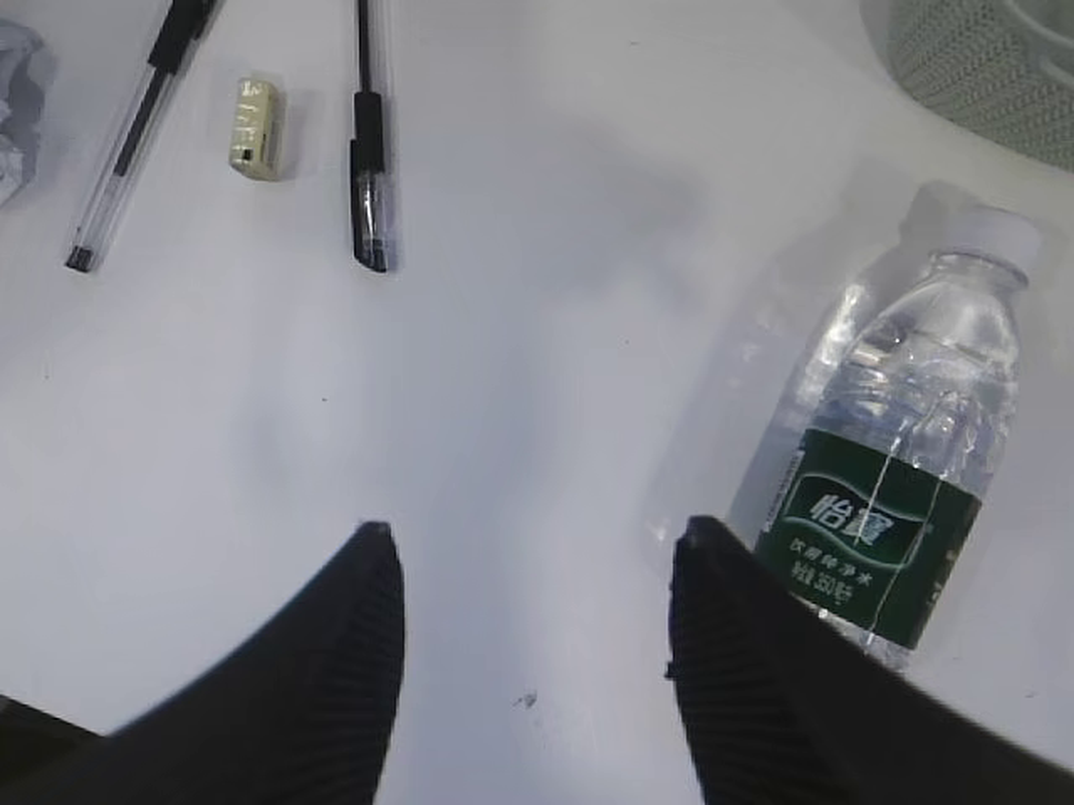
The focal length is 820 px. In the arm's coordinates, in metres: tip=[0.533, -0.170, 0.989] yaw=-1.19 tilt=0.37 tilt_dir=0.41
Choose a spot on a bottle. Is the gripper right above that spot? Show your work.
Bottle: at (890, 487)
Going straight down, the gripper lands at: (529, 406)
Gap right in the picture ~ 0.113 m
Gap up in the picture ~ -0.021 m
Picture right, in the arm's axes = (cos(yaw), sin(yaw)) = (cos(-1.19), sin(-1.19)) = (0.372, -0.928)
Picture up, in the arm's axes = (-sin(yaw), cos(yaw)) = (0.928, 0.372)
Move = gap right * picture right + gap up * picture up = 0.113 * (0.372, -0.928) + (-0.021) * (0.928, 0.372) = (0.023, -0.113) m
New position = tip + move = (0.533, -0.170) + (0.023, -0.113) = (0.556, -0.283) m
Distance to move = sqrt(0.023**2 + (-0.113)**2) = 0.115 m
Lined up (within 0.02 m)? 0.115 >= 0.02, so no
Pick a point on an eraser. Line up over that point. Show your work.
Eraser: at (257, 126)
Going straight down, the gripper lands at: (529, 406)
Gap right in the picture ~ -0.098 m
Gap up in the picture ~ 0.103 m
Picture right, in the arm's axes = (cos(yaw), sin(yaw)) = (cos(-1.19), sin(-1.19)) = (0.372, -0.928)
Picture up, in the arm's axes = (-sin(yaw), cos(yaw)) = (0.928, 0.372)
Move = gap right * picture right + gap up * picture up = -0.098 * (0.372, -0.928) + 0.103 * (0.928, 0.372) = (0.059, 0.129) m
New position = tip + move = (0.533, -0.170) + (0.059, 0.129) = (0.592, -0.041) m
Distance to move = sqrt(0.059**2 + 0.129**2) = 0.142 m
Lined up to begin with (within 0.02 m)? 0.142 >= 0.02, so no
